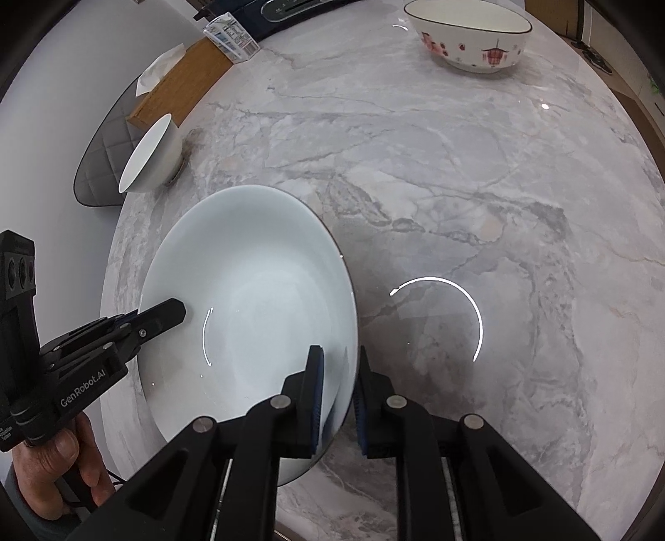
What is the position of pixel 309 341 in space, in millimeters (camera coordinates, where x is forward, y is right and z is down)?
(148, -14, 32)

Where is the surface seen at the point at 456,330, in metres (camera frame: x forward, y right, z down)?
(0.123, 0.065, 0.023)

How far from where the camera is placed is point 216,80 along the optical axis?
32.1cm

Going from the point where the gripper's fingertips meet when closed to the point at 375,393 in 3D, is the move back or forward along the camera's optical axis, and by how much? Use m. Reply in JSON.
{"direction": "back", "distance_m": 0.047}

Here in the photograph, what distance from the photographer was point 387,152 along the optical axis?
0.158 m

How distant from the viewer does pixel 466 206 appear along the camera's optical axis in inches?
5.19

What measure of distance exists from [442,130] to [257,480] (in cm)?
20.9

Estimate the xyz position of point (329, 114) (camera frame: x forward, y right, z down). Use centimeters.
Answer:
(18.7, -0.3, -14.9)

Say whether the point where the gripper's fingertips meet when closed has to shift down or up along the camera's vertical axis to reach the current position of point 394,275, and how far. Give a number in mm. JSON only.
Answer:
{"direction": "up", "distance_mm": 43}

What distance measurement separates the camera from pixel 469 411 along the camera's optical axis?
0.111m

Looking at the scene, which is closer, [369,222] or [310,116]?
[369,222]

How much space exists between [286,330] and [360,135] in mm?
150

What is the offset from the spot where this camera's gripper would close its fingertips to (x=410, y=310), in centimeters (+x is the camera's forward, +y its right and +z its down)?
(0.5, 4.1, -2.4)

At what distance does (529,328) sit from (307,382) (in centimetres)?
11.7

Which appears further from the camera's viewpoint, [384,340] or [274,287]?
[274,287]

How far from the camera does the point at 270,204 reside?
0.116 metres

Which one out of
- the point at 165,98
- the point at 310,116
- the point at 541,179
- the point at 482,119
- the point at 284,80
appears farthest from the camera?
the point at 165,98

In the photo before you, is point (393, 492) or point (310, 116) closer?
point (393, 492)

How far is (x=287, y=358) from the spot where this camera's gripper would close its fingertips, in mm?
36

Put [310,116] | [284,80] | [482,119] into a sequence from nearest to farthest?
[482,119]
[310,116]
[284,80]

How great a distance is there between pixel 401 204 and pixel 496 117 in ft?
0.365

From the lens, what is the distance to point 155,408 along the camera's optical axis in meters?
0.127

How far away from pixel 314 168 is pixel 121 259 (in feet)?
1.165

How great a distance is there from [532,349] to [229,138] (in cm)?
33.0

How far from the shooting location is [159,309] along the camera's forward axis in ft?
0.462

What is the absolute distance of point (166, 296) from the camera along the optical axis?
0.507 ft

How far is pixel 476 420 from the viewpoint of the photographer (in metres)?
0.064
